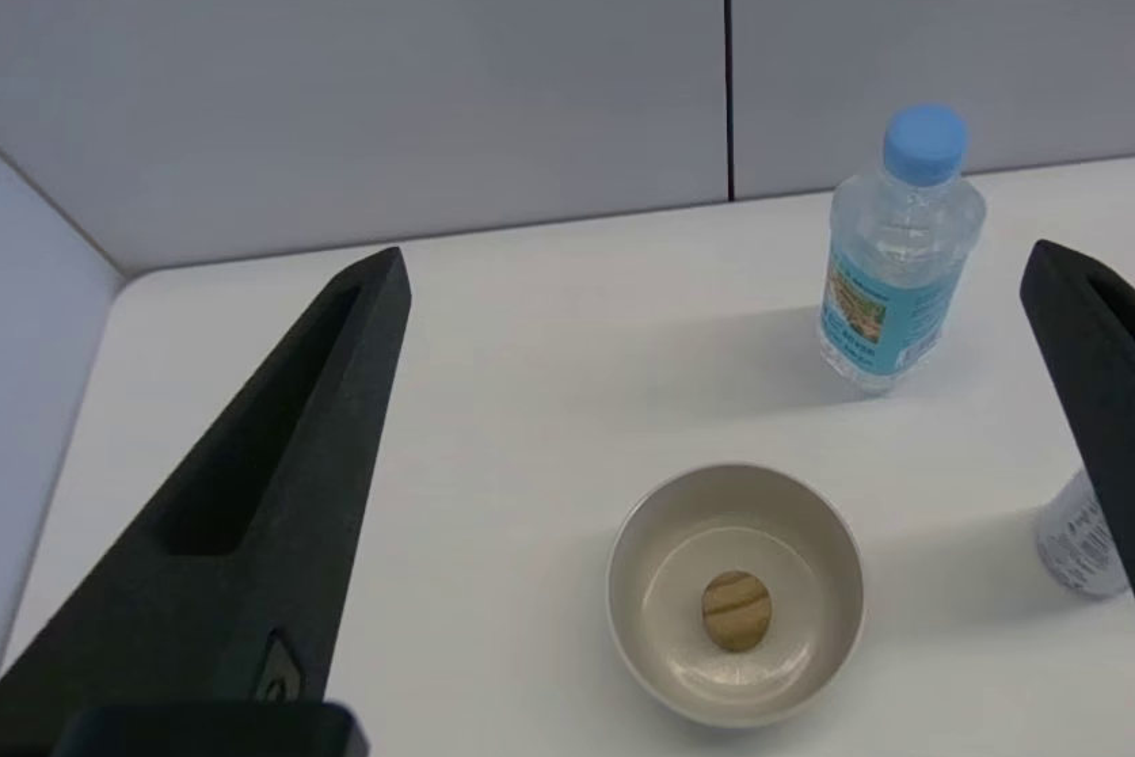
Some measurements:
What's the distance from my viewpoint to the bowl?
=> approximately 0.413 m
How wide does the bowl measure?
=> approximately 0.118 m
